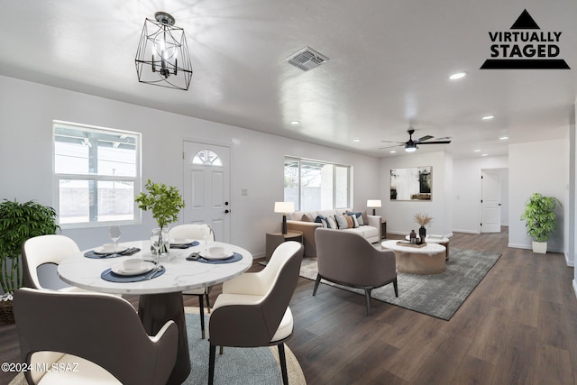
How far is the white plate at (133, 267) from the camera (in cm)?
140.3
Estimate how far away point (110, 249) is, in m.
1.90
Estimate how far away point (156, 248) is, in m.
1.73
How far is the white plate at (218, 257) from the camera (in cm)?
172.7
